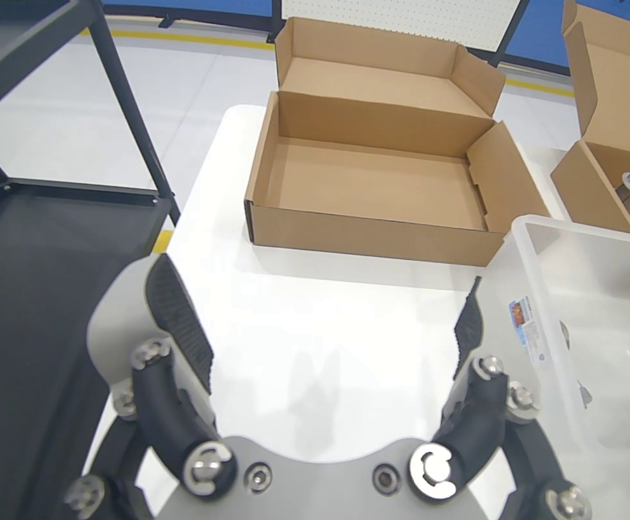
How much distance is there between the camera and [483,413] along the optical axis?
72 mm

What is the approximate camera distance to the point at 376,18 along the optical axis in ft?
5.331

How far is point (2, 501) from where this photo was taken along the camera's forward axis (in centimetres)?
28.9

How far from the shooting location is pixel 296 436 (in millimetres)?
240

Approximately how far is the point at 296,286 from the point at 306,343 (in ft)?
0.200

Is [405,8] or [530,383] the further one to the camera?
[405,8]

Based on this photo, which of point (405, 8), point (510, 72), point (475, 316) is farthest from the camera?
point (510, 72)

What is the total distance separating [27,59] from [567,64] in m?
2.660

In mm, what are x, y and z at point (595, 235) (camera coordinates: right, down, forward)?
(261, -23, 280)

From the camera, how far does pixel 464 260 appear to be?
1.136 feet

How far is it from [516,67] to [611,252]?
226.7 centimetres

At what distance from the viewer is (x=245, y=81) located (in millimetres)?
1537

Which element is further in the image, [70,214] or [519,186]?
[70,214]

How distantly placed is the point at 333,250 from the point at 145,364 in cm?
26.9

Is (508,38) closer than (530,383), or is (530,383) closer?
(530,383)

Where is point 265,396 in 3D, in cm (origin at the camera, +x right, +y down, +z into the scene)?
(-4.2, 11.5, 25.4)

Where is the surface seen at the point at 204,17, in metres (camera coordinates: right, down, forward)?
(-0.624, -1.379, 1.682)

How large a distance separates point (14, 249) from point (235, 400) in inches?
22.65

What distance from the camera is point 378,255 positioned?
13.48 inches

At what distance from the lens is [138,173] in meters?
1.148

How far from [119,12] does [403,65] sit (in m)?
2.038

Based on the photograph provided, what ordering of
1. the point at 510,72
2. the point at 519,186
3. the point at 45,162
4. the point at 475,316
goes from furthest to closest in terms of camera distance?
the point at 510,72
the point at 45,162
the point at 519,186
the point at 475,316

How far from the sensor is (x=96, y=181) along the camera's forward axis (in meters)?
1.103
